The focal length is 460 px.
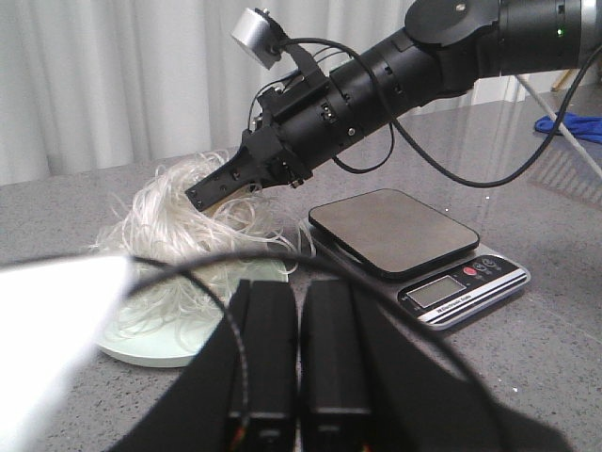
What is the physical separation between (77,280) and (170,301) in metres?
0.269

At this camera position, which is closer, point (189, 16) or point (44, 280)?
point (44, 280)

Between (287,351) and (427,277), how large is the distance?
0.363 metres

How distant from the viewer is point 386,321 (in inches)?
3.63

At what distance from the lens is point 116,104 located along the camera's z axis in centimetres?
65.8

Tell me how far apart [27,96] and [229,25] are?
0.305m

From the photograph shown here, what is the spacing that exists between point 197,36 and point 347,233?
1.305ft

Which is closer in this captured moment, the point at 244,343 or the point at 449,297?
the point at 244,343

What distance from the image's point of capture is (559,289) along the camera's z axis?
1.489ft

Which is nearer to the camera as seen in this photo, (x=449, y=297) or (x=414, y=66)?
(x=414, y=66)

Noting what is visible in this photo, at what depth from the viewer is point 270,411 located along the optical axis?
7.2cm

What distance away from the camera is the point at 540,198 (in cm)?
64.4

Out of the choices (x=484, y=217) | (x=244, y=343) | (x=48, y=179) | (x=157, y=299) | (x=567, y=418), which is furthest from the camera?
(x=48, y=179)

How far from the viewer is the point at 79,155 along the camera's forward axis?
68.3 cm

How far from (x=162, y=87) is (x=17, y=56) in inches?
7.28

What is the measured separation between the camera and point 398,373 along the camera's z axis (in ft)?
0.244

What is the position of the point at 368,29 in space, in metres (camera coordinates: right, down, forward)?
(0.122, -0.321, 0.851)

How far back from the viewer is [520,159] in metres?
0.778

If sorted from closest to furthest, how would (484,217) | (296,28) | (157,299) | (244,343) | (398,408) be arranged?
(398,408) < (244,343) < (157,299) < (484,217) < (296,28)

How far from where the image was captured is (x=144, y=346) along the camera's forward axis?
1.160ft

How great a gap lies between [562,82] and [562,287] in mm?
974

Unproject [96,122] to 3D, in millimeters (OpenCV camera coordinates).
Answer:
(-289, -115, 653)

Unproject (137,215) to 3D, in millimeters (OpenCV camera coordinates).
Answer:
(-138, 8, 389)
